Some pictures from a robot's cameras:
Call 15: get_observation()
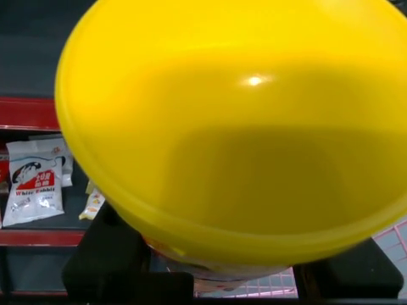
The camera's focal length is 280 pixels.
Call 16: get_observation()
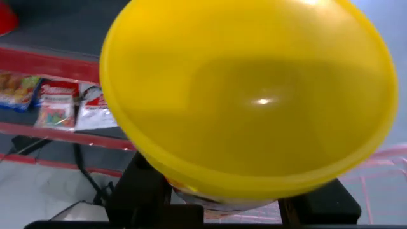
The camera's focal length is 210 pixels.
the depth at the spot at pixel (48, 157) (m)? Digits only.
1.033

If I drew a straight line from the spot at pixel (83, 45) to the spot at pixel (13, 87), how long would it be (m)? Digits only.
0.580

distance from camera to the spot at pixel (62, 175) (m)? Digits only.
1.063

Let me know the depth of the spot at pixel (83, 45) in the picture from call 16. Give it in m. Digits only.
0.324

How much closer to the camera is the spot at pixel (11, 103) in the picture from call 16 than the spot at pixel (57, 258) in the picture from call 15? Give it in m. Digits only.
0.267

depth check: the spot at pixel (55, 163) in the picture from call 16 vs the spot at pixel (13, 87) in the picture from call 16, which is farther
spot at pixel (55, 163) in the picture from call 16

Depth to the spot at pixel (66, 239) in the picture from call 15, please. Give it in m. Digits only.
0.658

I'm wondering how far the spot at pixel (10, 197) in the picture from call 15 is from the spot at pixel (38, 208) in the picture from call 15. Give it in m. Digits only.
0.074

